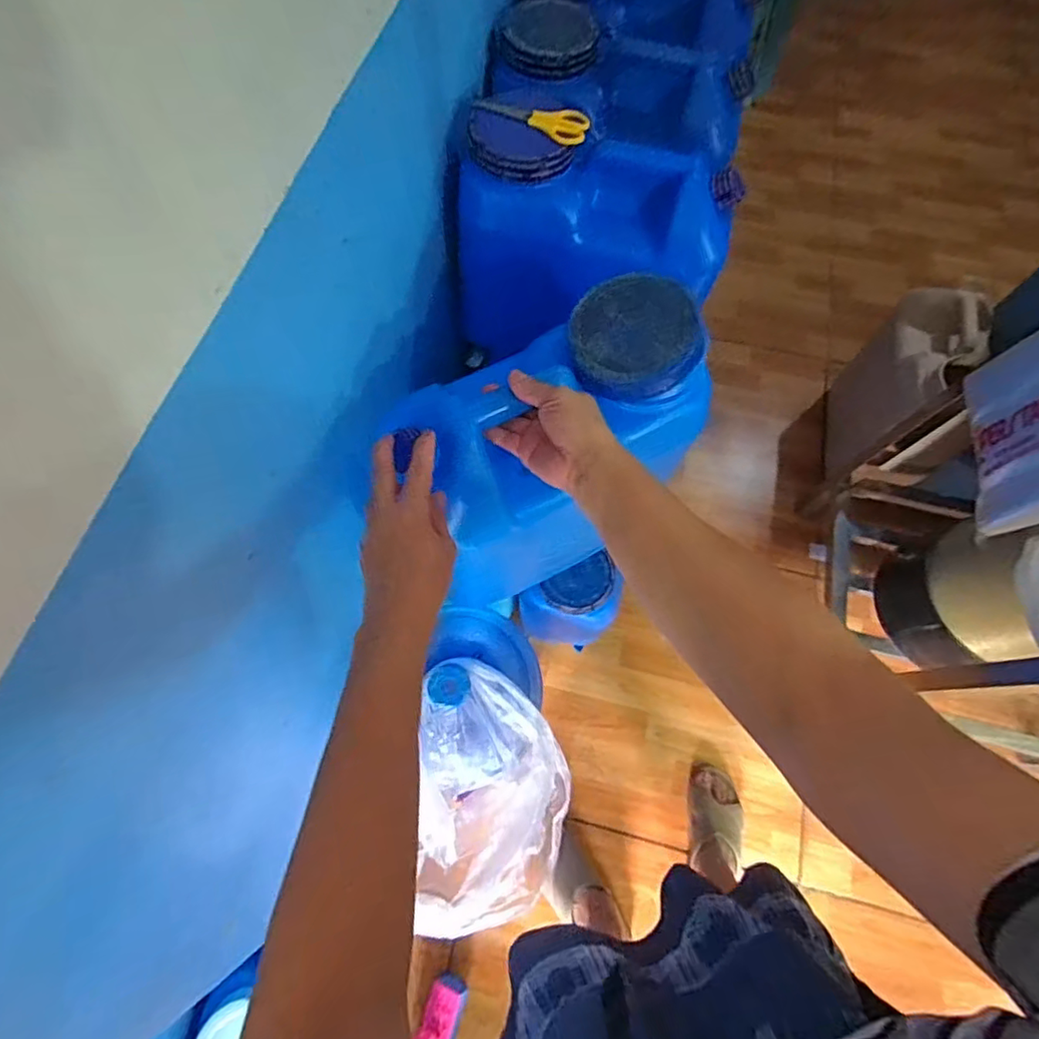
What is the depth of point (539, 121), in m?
0.62
